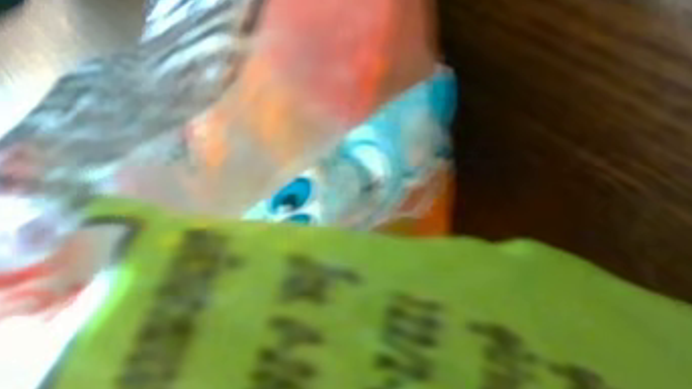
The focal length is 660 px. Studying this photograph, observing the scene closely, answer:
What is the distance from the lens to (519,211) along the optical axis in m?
0.08

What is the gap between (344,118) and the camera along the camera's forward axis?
76 mm

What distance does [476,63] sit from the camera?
0.264 ft

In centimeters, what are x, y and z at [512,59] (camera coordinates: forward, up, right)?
(7.6, 1.6, 1.9)

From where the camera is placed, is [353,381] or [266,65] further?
[266,65]

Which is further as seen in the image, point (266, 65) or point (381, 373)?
point (266, 65)

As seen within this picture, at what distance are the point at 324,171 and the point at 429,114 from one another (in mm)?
15

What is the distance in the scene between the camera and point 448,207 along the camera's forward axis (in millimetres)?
83

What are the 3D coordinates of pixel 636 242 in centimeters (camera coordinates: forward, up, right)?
(7.0, -0.5, 3.0)

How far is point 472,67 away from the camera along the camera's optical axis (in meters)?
0.08

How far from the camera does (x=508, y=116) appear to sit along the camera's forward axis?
0.08 m

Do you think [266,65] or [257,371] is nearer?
[257,371]

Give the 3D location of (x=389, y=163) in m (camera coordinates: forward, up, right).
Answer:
(0.077, 0.004, 0.005)

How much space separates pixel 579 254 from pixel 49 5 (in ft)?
0.67

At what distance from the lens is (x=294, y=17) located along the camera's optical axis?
0.251ft

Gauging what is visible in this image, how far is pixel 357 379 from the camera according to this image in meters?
0.05

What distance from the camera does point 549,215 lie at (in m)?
0.08

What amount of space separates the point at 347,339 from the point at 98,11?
16.3 cm

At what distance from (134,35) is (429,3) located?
0.11 meters

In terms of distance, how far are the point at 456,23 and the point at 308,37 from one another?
1.9 centimetres
